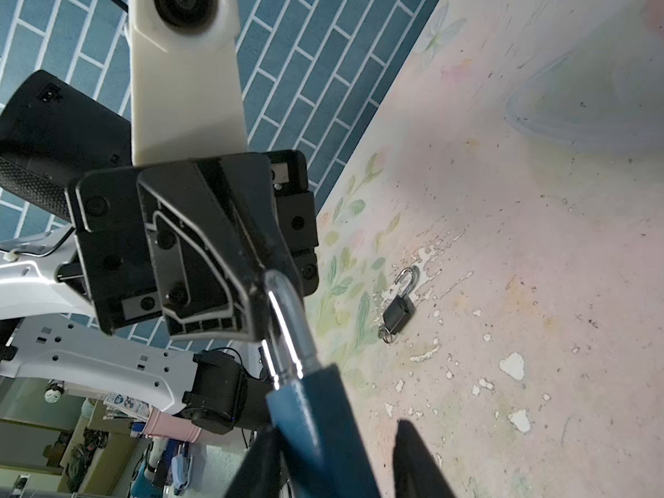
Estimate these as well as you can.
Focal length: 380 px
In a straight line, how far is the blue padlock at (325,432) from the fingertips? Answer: 2.2 cm.
